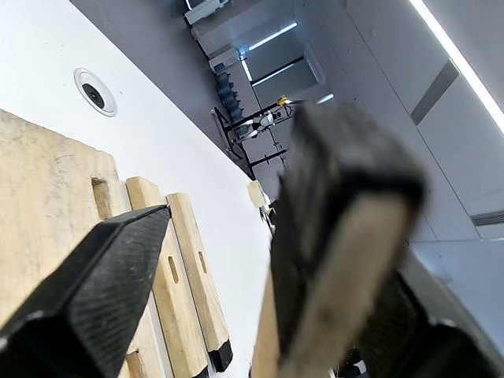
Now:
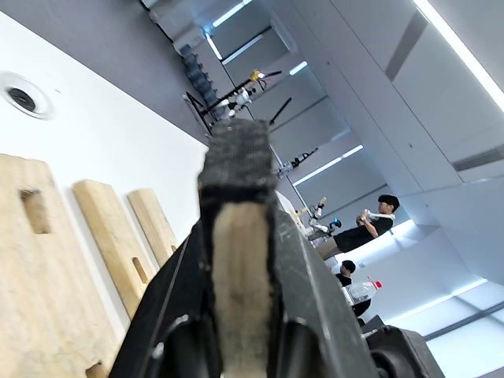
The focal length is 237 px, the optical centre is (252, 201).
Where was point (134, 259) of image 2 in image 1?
[169, 258]
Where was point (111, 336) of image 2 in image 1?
[148, 327]
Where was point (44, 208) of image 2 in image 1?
[108, 197]
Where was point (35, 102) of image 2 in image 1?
[103, 100]
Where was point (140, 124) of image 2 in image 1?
[182, 132]
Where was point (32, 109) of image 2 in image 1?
[101, 106]
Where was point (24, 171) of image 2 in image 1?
[96, 161]
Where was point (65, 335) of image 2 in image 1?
hidden
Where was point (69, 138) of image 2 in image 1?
[127, 137]
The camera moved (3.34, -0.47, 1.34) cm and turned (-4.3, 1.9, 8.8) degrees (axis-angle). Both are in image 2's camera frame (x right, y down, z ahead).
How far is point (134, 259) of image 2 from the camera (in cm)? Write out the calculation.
Match in image 1: (169, 258)
Lens distortion: small
Corrected for the turn = (169, 258) rotated by (4.3, -1.9, -8.8) degrees = (170, 253)
Shift in x = 170 - 134 = 36 px
Pixels from centre = 170 - 252 = -82 px
Depth = (focal length · move right - pixels from centre · move ahead) / shift = (237 · 3.34 - (-82) · 1.34) / 36 = (791.58 - (-109.88)) / 36 = 901.46 / 36 = 25.0 cm
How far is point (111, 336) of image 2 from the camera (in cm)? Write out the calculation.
Match in image 1: (148, 327)
Lens distortion: small
Corrected for the turn = (148, 327) rotated by (4.3, -1.9, -8.8) degrees = (162, 321)
Shift in x = 162 - 111 = 51 px
Pixels from centre = 162 - 252 = -90 px
Depth = (focal length · move right - pixels from centre · move ahead) / shift = (237 · 3.34 - (-90) · 1.34) / 51 = (791.58 - (-120.6)) / 51 = 912.18 / 51 = 17.9 cm
